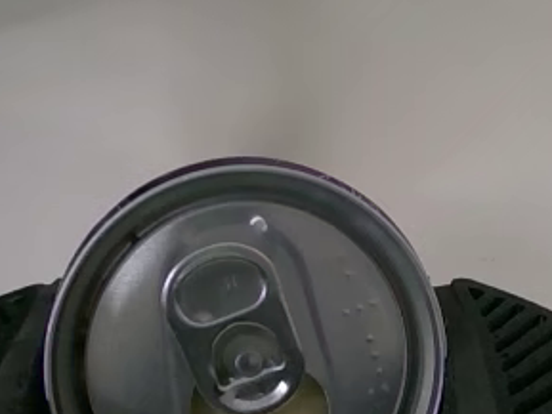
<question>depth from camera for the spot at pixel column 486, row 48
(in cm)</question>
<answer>I'd say 34.4 centimetres.</answer>
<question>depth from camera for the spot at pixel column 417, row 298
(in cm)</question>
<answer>I'd say 10.2 centimetres.</answer>
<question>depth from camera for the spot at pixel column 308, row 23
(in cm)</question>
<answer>I'd say 34.4 centimetres.</answer>
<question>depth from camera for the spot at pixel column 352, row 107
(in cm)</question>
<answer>I'd say 33.9 centimetres.</answer>
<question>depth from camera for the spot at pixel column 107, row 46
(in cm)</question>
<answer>I'd say 34.1 centimetres.</answer>
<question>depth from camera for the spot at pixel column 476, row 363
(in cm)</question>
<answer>I'd say 9.4 centimetres.</answer>
